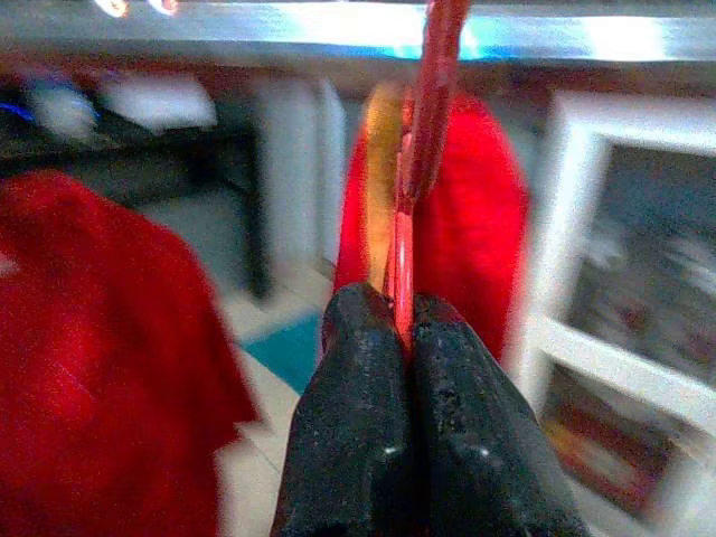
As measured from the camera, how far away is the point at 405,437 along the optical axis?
0.06m

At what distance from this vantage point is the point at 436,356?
0.227ft

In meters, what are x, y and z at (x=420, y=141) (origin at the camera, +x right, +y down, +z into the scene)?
(0.011, -0.022, 0.080)

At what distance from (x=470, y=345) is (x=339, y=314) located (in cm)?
2.3

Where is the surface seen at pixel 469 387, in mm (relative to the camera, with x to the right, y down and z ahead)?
(16, 18, 65)

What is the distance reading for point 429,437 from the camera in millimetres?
62

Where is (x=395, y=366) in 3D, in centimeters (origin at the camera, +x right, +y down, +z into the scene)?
(0.6, 1.5, 6.8)

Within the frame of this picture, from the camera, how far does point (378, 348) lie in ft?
0.23

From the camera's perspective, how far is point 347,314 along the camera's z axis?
0.08m

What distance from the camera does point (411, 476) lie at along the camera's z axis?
61 millimetres

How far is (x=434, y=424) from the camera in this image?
0.06 metres

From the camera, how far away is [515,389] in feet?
0.22

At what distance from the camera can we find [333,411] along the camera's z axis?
0.06 m

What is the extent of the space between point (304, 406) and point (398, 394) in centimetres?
1.4
